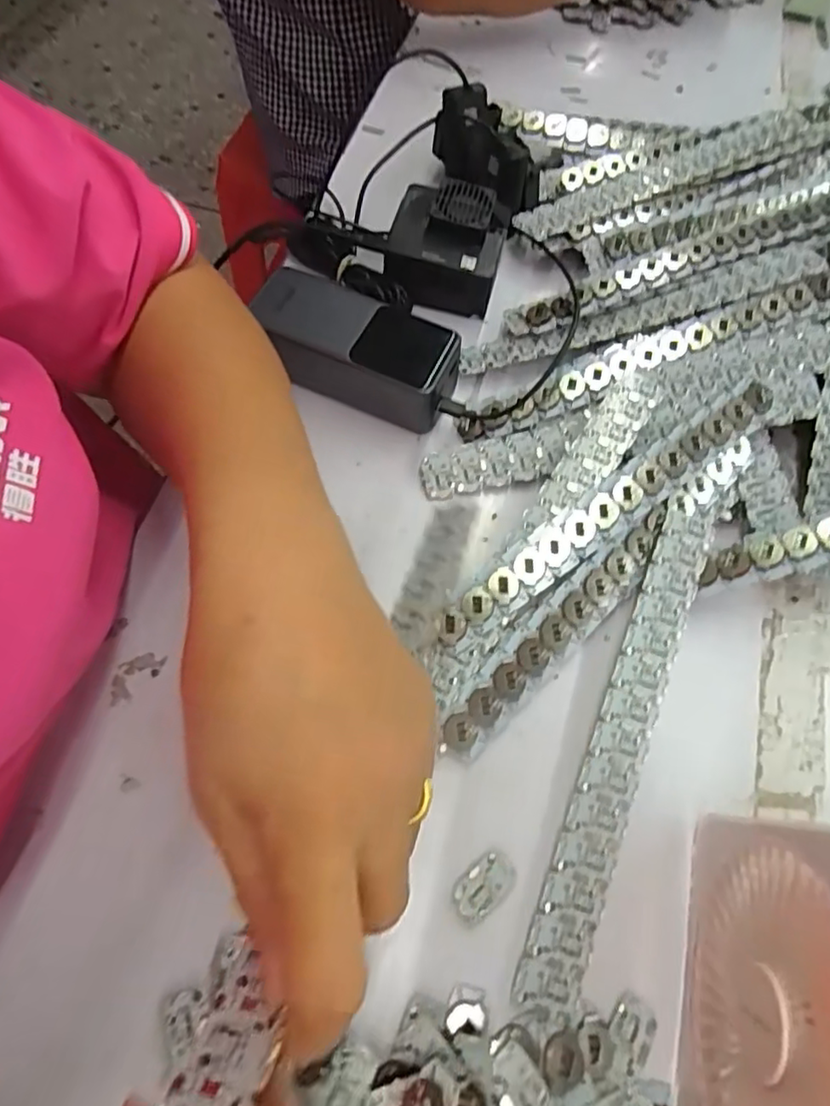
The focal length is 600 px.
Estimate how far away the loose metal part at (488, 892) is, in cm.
28.4
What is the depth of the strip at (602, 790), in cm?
31.1
